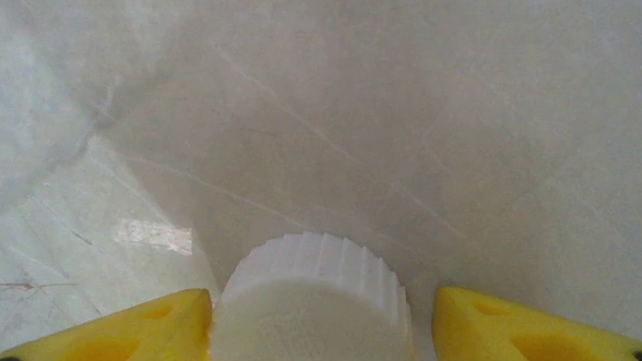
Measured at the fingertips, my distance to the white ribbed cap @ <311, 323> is 13 millimeters.
